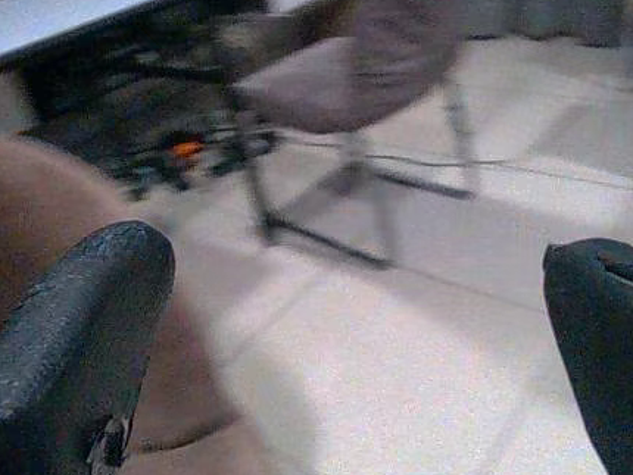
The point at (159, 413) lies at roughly 0.599 m from the camera.
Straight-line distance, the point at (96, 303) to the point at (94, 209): 0.577 m.
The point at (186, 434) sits 0.629 m from the camera.
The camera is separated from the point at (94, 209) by 0.612 m.
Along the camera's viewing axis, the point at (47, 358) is 0.063 m out.
